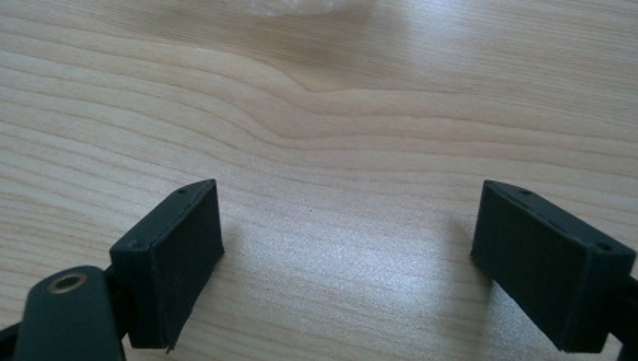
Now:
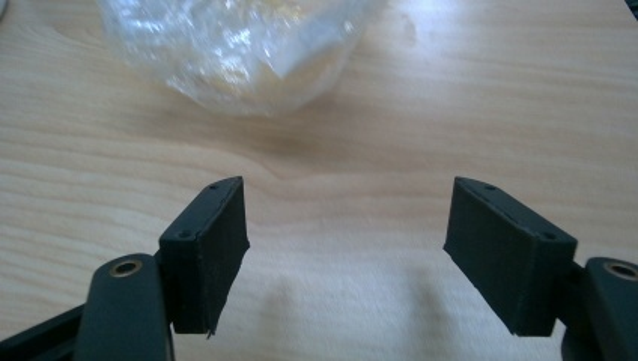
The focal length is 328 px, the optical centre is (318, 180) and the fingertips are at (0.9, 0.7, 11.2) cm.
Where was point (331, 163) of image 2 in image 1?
[366, 78]
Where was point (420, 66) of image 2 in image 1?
out of view
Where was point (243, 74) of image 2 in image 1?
out of view
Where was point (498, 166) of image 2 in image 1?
[555, 96]
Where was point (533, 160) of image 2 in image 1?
[594, 92]
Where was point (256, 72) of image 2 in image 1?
out of view
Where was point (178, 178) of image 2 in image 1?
[187, 80]
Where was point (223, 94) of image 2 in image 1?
out of view
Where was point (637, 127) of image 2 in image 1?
out of view
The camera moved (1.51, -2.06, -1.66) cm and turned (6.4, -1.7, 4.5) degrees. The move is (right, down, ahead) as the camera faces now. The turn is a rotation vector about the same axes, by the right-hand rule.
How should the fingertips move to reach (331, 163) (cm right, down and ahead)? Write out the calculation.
Same point in image 1: (366, 78)
Lens distortion: small
Corrected for the turn = (366, 78) rotated by (-6.4, 1.7, -4.5) degrees = (368, 113)
Shift in y = 113 − 163 = -50 px
Pixels from centre = 113 − 180 = -67 px
Depth = (focal length × move down − pixels from centre × move ahead) / shift = (328 × (-2.06) − (-67) × (-1.66)) / (-50) = (-675.68 − 111.22) / (-50) = -786.9 / (-50) = 15.7 cm
Right of the camera = (x − centre x) × depth / focal length = (331 − 318) × 15.7 / 328 = 0.6 cm
Down from the camera = (y − centre y) × depth / focal length = (163 − 180) × 15.7 / 328 = -0.8 cm
From the fingertips = (right, down, depth) − fingertips = (0.6, -0.8, 15.7) − (0.9, 0.7, 11.2) = (-0.3, -1.5, 4.5) cm
Between the fingers? no
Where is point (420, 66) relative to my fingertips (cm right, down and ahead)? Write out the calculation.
Same point in image 1: out of view, so can't triangulate
Estimated depth ≈ 19.4 cm
Right of the camera = (x − centre x) × depth / focal length = (420 − 318) × 19.4 / 328 = 6.0 cm
Down from the camera = (y − centre y) × depth / focal length = (66 − 180) × 19.4 / 328 = -6.7 cm
From the fingertips = (right, down, depth) − fingertips = (6.0, -6.7, 19.4) − (0.9, 0.7, 11.2) = (5.1, -7.4, 8.2) cm
Between the fingers? no
